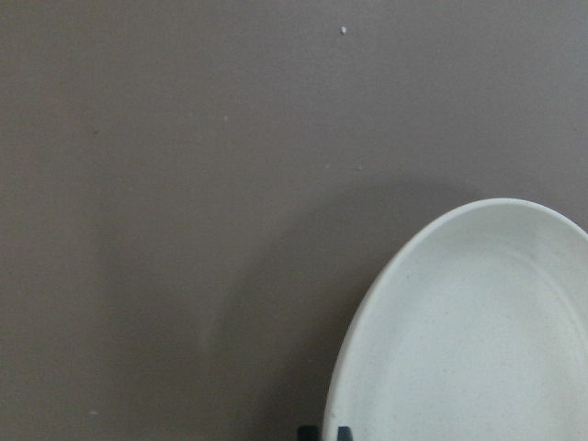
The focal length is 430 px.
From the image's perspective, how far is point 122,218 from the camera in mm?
163

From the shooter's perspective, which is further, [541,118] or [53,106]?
[541,118]

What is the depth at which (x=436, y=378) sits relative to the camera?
18.8cm

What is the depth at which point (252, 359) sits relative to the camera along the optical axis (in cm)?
17.5

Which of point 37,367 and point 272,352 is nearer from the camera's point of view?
point 37,367

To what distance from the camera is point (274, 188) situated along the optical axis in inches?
7.41

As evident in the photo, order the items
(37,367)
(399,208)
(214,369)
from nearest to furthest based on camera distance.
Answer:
(37,367) → (214,369) → (399,208)

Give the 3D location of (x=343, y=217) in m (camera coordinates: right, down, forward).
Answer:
(0.023, -0.003, 0.200)

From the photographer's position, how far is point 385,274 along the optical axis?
17.6 cm

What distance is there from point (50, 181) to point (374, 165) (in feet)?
0.46

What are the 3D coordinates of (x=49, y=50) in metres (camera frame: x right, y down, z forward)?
(-0.092, -0.064, 0.159)

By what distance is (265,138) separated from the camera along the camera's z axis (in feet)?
0.62

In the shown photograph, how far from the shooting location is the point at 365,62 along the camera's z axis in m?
0.21

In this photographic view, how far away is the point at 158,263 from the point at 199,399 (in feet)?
0.18

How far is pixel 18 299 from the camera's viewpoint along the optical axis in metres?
0.15

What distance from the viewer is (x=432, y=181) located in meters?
0.22

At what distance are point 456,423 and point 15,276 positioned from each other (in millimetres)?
187

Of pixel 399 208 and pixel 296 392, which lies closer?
pixel 296 392

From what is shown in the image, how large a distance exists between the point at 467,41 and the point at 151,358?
232 millimetres

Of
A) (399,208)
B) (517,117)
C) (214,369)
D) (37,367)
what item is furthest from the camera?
(517,117)

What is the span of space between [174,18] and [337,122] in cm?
8.4

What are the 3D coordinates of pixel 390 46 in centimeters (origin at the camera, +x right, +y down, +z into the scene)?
(4.9, -9.1, 22.1)

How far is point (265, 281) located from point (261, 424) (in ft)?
0.19
